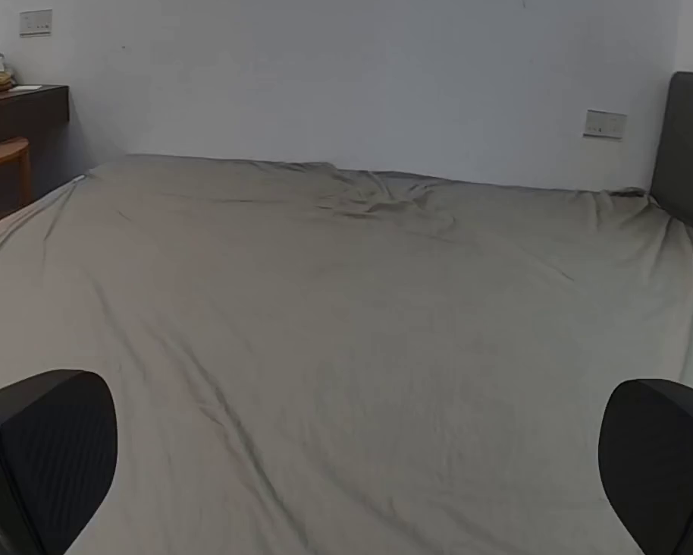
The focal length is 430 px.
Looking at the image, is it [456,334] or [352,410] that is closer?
[352,410]

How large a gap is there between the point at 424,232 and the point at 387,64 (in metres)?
0.613

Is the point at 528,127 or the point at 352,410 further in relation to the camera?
the point at 528,127

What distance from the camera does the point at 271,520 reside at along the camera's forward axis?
1.261ft

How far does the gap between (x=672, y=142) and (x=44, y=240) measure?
1.904 m

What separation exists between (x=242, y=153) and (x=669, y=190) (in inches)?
60.51

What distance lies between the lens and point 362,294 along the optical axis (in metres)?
0.760

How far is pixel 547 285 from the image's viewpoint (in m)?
0.811

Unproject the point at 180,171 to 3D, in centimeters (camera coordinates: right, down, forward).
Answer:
(-52.3, -31.2, 126.1)

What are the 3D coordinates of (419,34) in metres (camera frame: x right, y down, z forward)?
(0.233, -0.757, 1.192)

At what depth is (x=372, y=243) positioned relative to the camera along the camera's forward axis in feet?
3.106

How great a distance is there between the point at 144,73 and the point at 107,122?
0.813 feet

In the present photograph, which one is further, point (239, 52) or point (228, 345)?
point (239, 52)

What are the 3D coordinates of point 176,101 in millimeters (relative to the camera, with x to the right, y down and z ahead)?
(-596, -576, 1319)

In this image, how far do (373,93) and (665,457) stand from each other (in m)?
1.375

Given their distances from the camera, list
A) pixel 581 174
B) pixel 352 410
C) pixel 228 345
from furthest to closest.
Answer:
1. pixel 581 174
2. pixel 228 345
3. pixel 352 410

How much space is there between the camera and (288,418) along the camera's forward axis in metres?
0.505

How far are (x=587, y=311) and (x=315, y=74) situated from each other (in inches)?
41.61

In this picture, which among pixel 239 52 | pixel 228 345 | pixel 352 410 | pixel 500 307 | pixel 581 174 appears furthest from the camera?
pixel 581 174

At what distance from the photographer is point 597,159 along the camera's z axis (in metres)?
1.368

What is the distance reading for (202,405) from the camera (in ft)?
1.653

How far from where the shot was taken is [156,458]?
425mm

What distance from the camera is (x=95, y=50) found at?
1229 millimetres
